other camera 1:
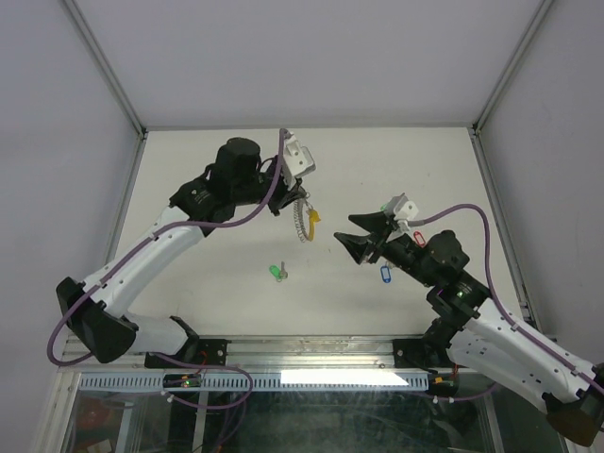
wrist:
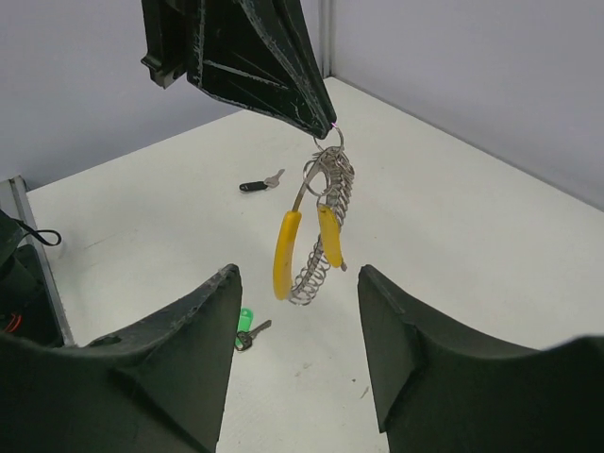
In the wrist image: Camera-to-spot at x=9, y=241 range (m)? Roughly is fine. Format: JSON {"result_m": 0.41}
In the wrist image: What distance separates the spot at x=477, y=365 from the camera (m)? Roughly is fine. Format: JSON {"result_m": 0.05}
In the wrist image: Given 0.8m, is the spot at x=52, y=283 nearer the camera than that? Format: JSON {"result": true}
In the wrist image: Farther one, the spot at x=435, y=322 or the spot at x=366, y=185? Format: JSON {"result": "spot at x=366, y=185"}
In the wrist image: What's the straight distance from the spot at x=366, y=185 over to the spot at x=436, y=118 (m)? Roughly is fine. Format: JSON {"result_m": 0.27}
